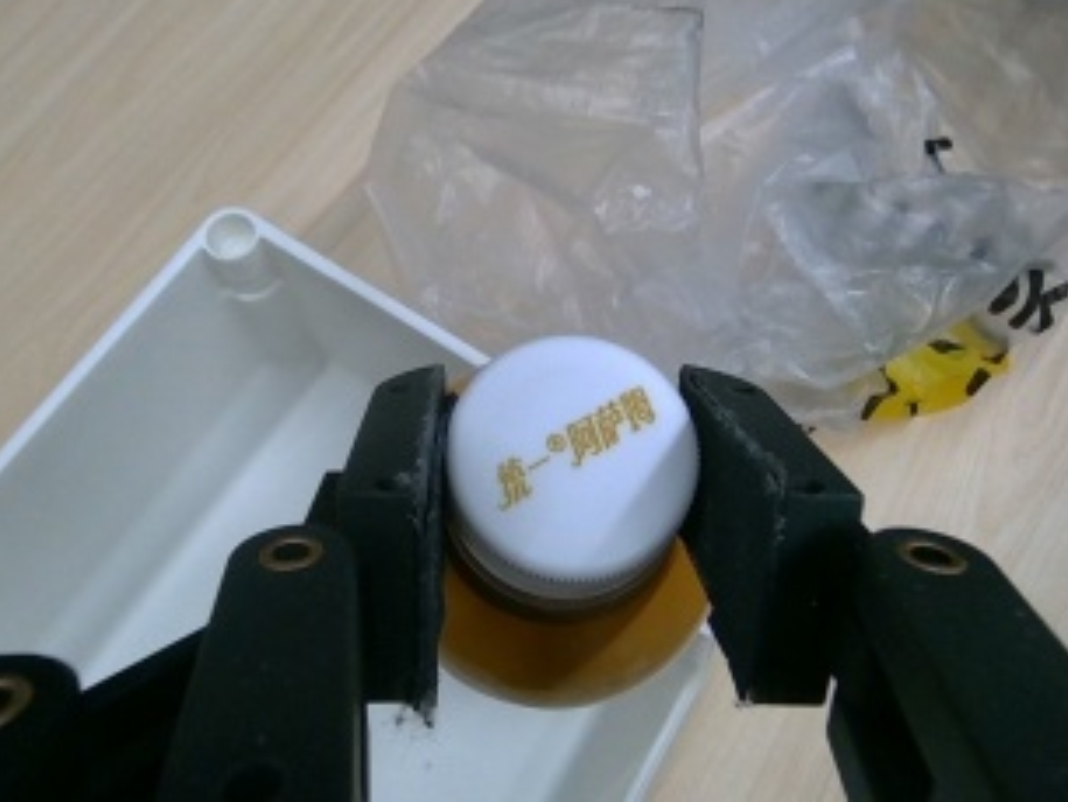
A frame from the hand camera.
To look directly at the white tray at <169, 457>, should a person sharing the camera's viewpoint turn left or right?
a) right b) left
b
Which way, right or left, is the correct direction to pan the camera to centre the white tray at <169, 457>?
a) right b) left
b
